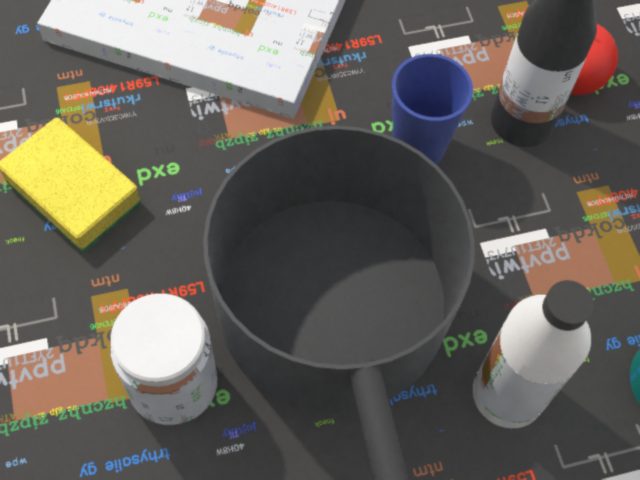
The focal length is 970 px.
> Report the depth value at the bottle at (534, 355). In inches, please. Round it. Digits only.
26
> What is the depth value of the sponge at (70, 184) in inches? Round it. Digits only.
32
> Estimate, in the real 3D scene, the distance from the sponge at (70, 184) to the spot at pixel (149, 413). In inches, please. Round it. Digits only.
8
> How far does the camera sit from the cup at (429, 97) in inches? Round it. Digits only.
34
> Depth of the pot at (338, 272) from the viewer in inches? Round it. Digits only.
32
